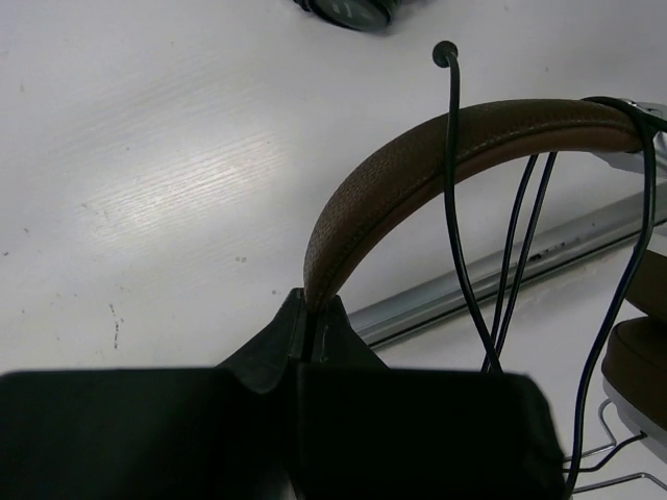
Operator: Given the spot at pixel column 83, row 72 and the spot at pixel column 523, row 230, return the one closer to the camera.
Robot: the spot at pixel column 83, row 72
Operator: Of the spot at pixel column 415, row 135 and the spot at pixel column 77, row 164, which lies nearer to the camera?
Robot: the spot at pixel column 415, row 135
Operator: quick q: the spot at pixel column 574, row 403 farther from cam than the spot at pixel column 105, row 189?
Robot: yes
